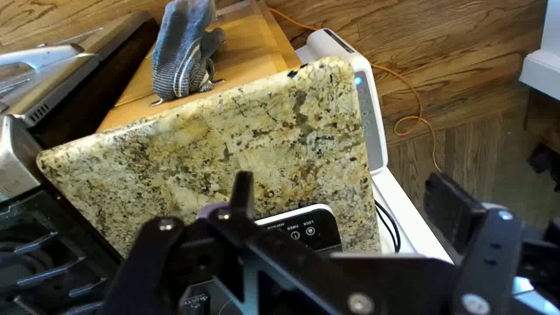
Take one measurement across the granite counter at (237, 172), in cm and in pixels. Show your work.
Actual size ≈ 43.0 cm
Edges: (70, 201), (366, 151)
Size in pixels = sqrt((366 - 70)^2 + (201 - 151)^2) = 300 px
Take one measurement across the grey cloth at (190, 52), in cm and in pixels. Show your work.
Actual size ≈ 11.4 cm
Edges: (152, 52), (215, 52)
Size in pixels = 215 - 152 = 63 px
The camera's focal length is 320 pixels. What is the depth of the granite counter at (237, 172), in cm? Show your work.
Distance = focal length * actual size / size in pixels = 320 * 43.0 / 300 = 45.9 cm
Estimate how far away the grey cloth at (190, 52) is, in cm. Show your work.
Distance = focal length * actual size / size in pixels = 320 * 11.4 / 63 = 57.9 cm
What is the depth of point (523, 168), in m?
1.923
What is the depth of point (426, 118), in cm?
159.6
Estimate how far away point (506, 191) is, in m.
2.026
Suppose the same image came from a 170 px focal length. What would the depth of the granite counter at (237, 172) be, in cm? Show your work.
Distance = focal length * actual size / size in pixels = 170 * 43.0 / 300 = 24.4 cm
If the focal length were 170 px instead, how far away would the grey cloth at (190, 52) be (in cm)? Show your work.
Distance = focal length * actual size / size in pixels = 170 * 11.4 / 63 = 30.8 cm
